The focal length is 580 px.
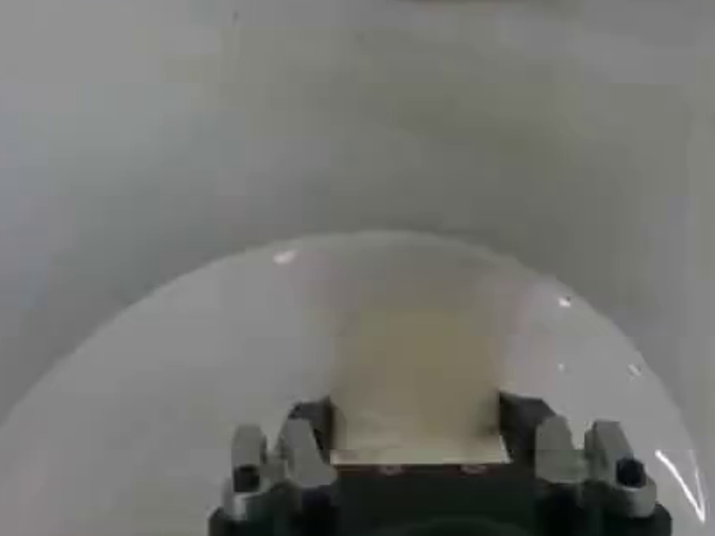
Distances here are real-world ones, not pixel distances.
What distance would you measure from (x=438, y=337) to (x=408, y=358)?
0.57 inches

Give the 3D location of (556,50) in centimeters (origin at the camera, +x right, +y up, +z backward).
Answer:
(9.3, 10.1, -26.3)

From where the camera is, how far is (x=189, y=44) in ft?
0.76

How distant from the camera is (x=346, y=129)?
242 mm

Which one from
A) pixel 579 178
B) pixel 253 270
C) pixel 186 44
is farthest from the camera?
pixel 579 178

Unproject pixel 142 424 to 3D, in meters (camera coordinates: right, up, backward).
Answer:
(-0.077, -0.056, -0.211)

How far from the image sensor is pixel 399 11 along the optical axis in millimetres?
249

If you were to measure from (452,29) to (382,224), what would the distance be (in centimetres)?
9.4

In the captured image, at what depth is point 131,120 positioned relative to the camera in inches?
8.92

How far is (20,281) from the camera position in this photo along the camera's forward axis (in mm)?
217

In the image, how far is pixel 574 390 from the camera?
0.24 meters

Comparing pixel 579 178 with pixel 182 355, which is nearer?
pixel 182 355

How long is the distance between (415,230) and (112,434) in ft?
0.46

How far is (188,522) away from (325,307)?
97 mm

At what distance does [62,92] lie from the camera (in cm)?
22.3

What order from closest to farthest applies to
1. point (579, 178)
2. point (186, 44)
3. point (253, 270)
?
point (253, 270) < point (186, 44) < point (579, 178)

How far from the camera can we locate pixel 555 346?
232mm

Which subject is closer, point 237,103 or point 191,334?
point 191,334

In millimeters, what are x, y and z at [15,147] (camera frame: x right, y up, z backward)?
(-126, 44, -219)

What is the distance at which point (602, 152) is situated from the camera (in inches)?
10.43

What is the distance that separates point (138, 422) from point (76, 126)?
0.11 m

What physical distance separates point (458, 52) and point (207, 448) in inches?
7.70

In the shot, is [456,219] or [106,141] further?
[456,219]
